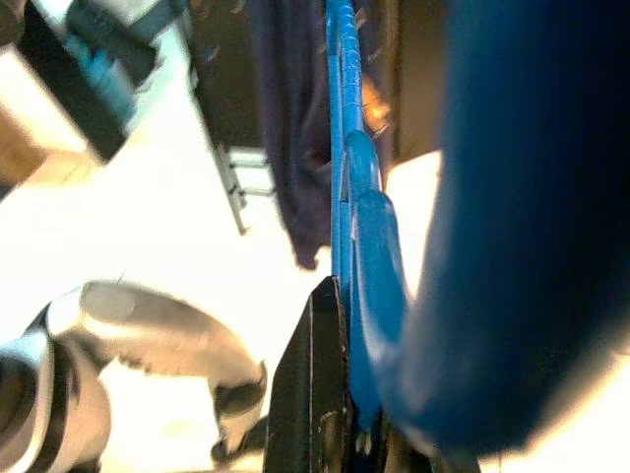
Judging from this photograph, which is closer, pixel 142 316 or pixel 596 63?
pixel 596 63

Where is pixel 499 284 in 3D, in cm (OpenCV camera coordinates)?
(3.6, 1.1, 7.9)

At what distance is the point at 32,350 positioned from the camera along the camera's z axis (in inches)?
13.62

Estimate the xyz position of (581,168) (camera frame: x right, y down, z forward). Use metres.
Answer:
(0.051, -0.012, 0.076)

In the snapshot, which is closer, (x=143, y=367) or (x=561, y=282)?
(x=561, y=282)

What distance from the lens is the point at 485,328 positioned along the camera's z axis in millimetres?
80

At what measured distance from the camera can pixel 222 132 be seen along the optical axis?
3.289ft

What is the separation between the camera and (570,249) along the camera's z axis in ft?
0.254

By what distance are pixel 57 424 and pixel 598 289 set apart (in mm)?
387

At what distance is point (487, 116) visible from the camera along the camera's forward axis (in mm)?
79

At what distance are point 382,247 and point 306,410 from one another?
35mm

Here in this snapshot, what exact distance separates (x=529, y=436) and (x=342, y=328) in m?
0.044

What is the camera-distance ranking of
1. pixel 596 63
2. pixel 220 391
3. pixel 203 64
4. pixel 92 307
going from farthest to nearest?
1. pixel 203 64
2. pixel 220 391
3. pixel 92 307
4. pixel 596 63

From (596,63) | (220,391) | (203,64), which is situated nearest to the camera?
(596,63)

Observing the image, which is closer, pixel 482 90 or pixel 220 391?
pixel 482 90

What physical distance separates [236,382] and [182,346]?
15.0 centimetres

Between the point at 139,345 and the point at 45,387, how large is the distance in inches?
4.31

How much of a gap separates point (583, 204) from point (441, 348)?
39 millimetres

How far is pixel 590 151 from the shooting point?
2.97 inches

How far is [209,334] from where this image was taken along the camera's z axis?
50.4 centimetres

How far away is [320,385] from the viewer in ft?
0.249

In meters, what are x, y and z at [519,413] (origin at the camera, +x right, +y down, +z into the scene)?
(0.041, 0.037, 0.081)

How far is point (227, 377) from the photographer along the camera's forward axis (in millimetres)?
565
